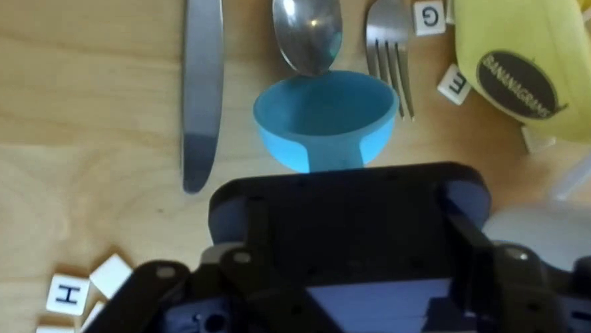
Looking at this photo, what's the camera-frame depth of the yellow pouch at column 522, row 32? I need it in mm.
About 280mm.
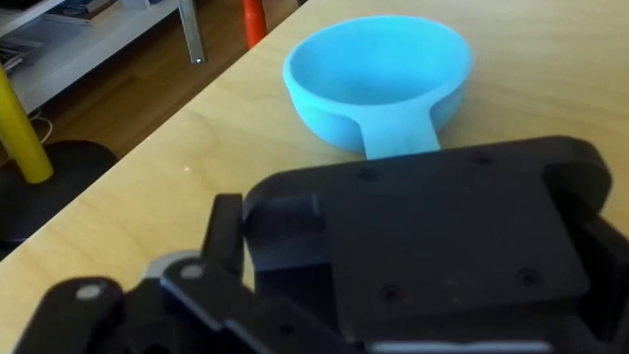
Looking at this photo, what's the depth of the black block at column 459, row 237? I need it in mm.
About 133mm.
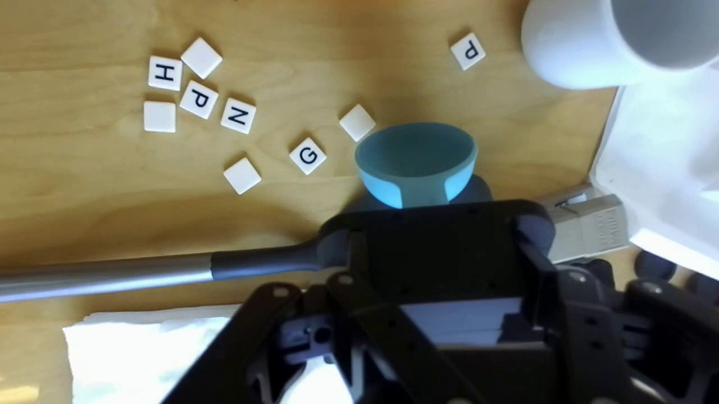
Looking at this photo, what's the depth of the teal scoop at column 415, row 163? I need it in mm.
About 210mm.
